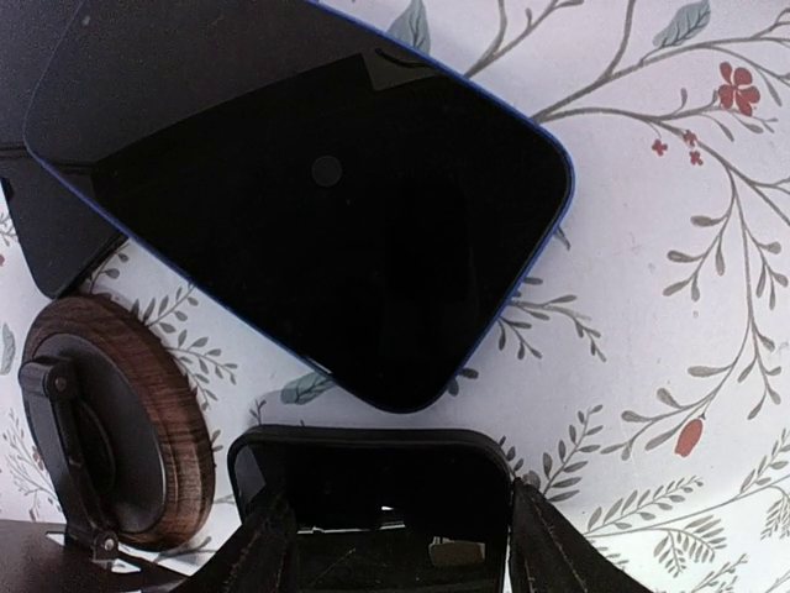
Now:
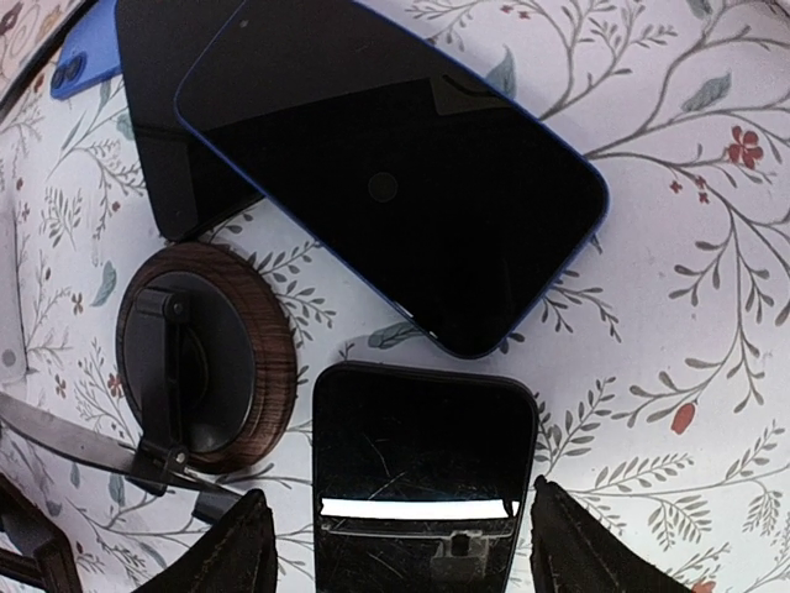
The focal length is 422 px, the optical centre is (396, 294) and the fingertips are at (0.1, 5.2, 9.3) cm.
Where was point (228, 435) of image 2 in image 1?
[152, 515]
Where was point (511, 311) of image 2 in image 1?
[456, 344]
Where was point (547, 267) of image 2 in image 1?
[499, 280]
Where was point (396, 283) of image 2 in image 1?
[302, 328]
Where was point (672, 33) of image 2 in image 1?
out of view
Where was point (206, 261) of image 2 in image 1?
[85, 319]
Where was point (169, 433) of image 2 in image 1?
[89, 520]
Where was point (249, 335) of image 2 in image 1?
[144, 405]
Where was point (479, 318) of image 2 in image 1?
[414, 360]
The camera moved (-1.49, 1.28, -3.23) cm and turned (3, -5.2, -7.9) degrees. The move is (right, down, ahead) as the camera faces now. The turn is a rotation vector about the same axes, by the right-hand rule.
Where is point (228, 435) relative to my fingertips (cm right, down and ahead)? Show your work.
In image 1: (152, 515)
Lens distortion: too large to triangulate
Depth ≈ 14.0 cm
Right of the camera ≈ -6.1 cm
Down from the camera ≈ 5.2 cm
From the fingertips = (right, down, depth) - fingertips = (-6.1, 5.2, 14.0) - (0.1, 5.2, 9.3) = (-6.2, 0.0, 4.7) cm
Would the fingertips close on that exact spot? no
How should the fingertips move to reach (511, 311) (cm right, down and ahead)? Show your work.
In image 1: (456, 344)
Lens distortion: small
Corrected for the turn = (456, 344) rotated by (-3, 5.2, 7.9) degrees = (487, 378)
Shift in y = 378 - 311 = 67 px
Pixels from centre = 378 - 294 = 84 px
Depth = (focal length × move down - pixels from centre × move ahead) / shift = (422 × 1.28 - 84 × (-3.23)) / 67 = (540.16 - (-271.32)) / 67 = 811.48 / 67 = 12.1 cm
Right of the camera = (x - centre x) × depth / focal length = (511 - 396) × 12.1 / 422 = 3.3 cm
Down from the camera = (y - centre y) × depth / focal length = (311 - 294) × 12.1 / 422 = 0.5 cm
From the fingertips = (right, down, depth) - fingertips = (3.3, 0.5, 12.1) - (0.1, 5.2, 9.3) = (3.2, -4.7, 2.8) cm
Would the fingertips close on that exact spot? no
